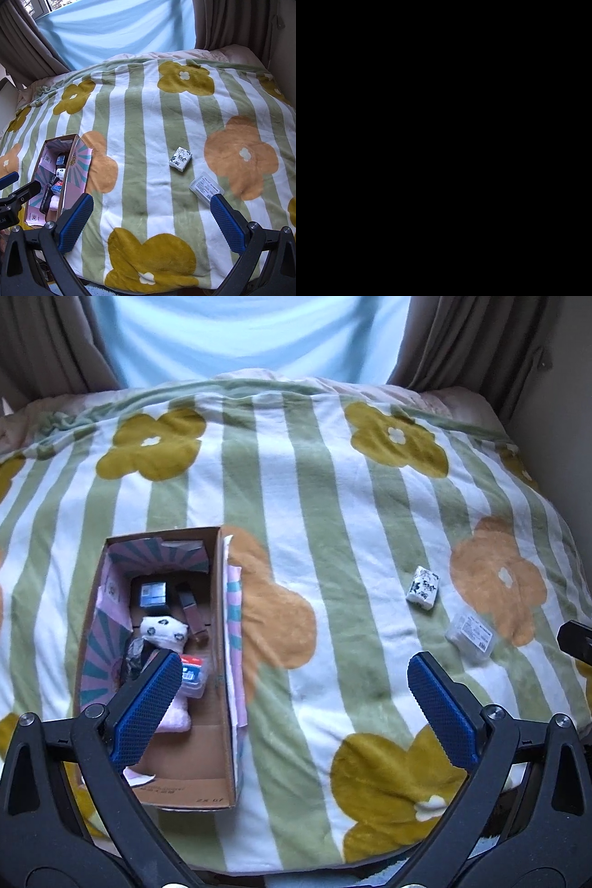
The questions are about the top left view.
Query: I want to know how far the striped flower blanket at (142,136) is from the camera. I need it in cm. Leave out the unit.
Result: 47.4
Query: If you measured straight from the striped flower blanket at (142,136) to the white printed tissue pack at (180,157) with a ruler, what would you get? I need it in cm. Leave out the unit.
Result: 15.4
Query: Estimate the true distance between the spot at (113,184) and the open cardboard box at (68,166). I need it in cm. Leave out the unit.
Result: 14.7
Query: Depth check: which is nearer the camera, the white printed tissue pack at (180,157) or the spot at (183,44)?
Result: white printed tissue pack at (180,157)
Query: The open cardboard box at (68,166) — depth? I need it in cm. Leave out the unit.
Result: 34.7
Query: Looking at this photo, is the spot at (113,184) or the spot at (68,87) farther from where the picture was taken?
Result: spot at (68,87)
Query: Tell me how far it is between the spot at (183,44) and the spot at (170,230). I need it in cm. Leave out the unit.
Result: 116.3
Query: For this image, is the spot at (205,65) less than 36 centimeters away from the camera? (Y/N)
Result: N
